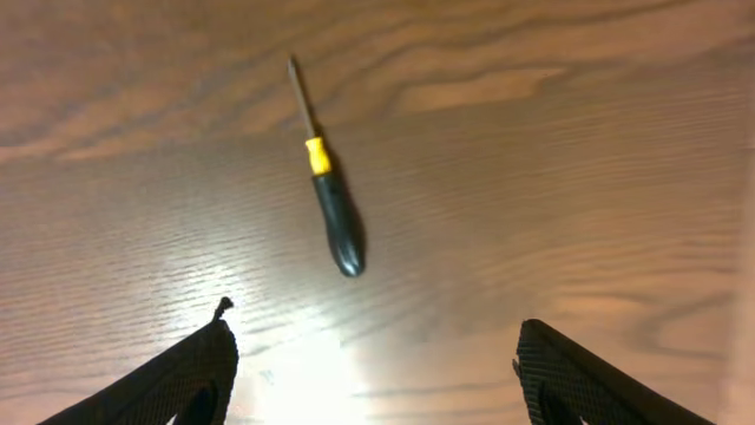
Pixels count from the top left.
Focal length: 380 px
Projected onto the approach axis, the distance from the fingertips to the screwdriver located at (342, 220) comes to 6.3 in.
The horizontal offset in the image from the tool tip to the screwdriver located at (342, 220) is 0.9 in left.
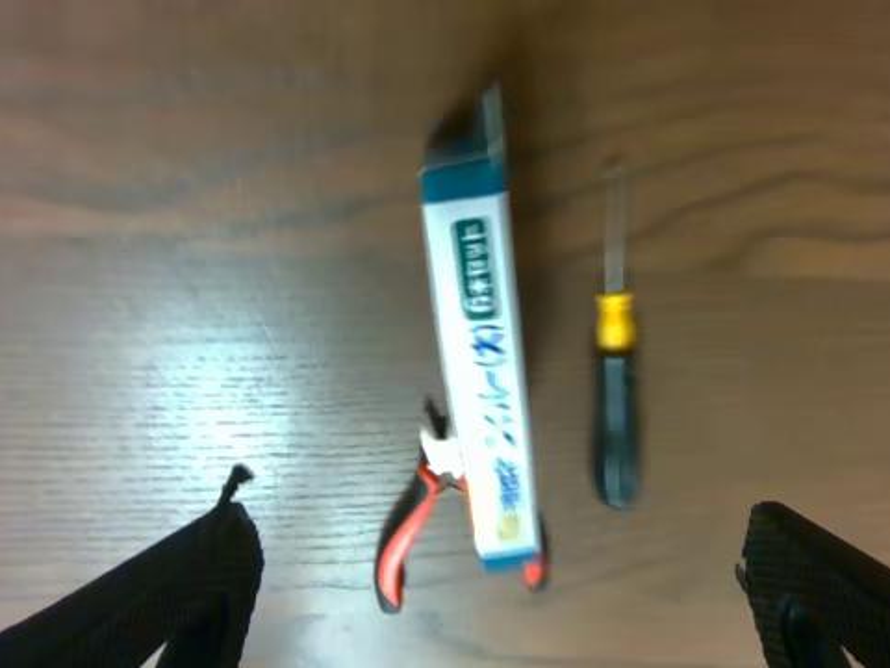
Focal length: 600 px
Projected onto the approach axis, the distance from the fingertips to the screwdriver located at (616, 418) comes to 5.7 in.
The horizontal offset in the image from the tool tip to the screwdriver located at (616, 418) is 1.9 in right.
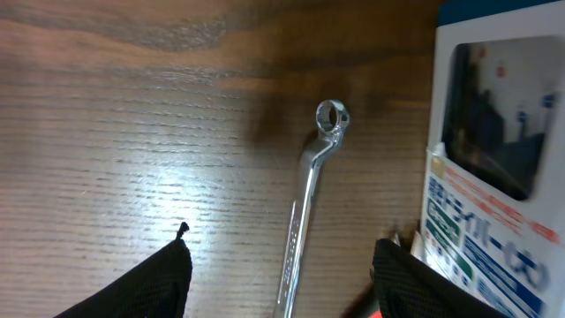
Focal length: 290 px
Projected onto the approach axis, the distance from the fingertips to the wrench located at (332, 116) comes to 2.0 in.
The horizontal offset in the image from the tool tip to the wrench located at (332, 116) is 0.9 in right.
